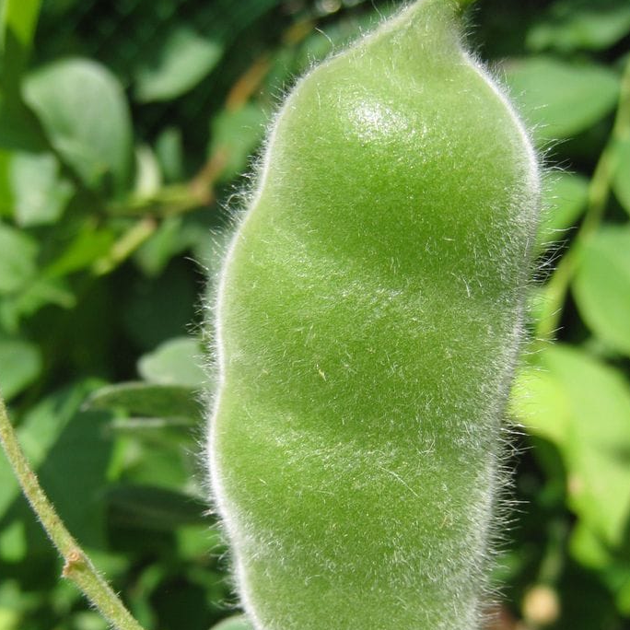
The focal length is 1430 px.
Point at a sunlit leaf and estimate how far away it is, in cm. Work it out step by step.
Location: (589, 433)
Edge pixels: (551, 346), (619, 542)
Apparent size = sqrt((619 - 551)**2 + (542 - 346)**2) = 207 px
Real size ~ 3.1 cm
Depth = focal length * real size / apparent size = 1430 * 3.1 / 207 = 21.4 cm
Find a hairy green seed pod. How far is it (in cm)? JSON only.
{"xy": [374, 361], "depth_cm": 12.4}
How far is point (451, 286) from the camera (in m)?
0.123
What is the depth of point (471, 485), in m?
0.130
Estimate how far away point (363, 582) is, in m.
0.130
